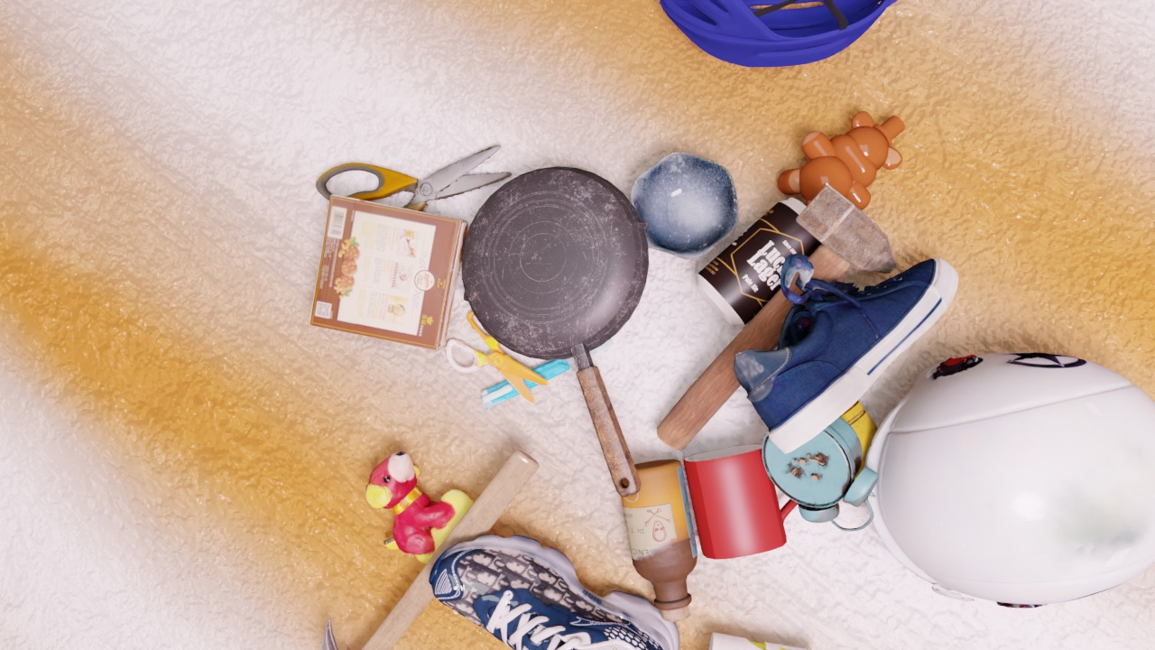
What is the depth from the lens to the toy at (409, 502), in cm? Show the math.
Edge pixels: (369, 476), (451, 532)
True size across the view: about 10.6 cm
Apparent size = sqrt((451 - 369)^2 + (532 - 476)^2) = 99 px
Focal length: about 830 px
Distance = focal length * true size / apparent size = 830 * 10.6 / 99 = 88.9 cm
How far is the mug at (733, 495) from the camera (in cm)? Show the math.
Edge pixels: (732, 448), (754, 554)
True size across the view: about 10.9 cm
Apparent size = sqrt((754 - 732)^2 + (554 - 448)^2) = 108 px
Distance = focal length * true size / apparent size = 830 * 10.9 / 108 = 83.8 cm
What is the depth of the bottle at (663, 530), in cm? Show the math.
Edge pixels: (649, 461), (676, 620)
True size across the view: about 16.5 cm
Apparent size = sqrt((676 - 649)^2 + (620 - 461)^2) = 161 px
Distance = focal length * true size / apparent size = 830 * 16.5 / 161 = 85.1 cm
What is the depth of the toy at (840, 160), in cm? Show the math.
Edge pixels: (778, 189), (902, 121)
True size across the view: about 14.4 cm
Apparent size = sqrt((902 - 778)^2 + (189 - 121)^2) = 141 px
Distance = focal length * true size / apparent size = 830 * 14.4 / 141 = 84.8 cm
